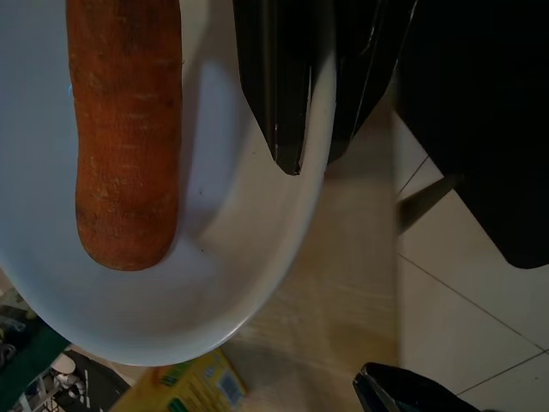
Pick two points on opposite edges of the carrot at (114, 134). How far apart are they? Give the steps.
Actual span ≈ 3.2 cm
Edge pixels: (78, 136), (181, 132)
Span in the image = √((181 − 78)² + (136 − 132)²) = 103 px
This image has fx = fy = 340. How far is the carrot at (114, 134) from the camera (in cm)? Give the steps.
Depth = focal length × actual span / span in the image = 340 × 3.2 / 103 = 10.6 cm
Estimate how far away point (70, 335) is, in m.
0.101
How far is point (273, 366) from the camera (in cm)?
30.2
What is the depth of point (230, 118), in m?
0.126
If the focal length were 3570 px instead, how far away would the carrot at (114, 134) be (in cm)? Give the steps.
Depth = focal length × actual span / span in the image = 3570 × 3.2 / 103 = 110.9 cm
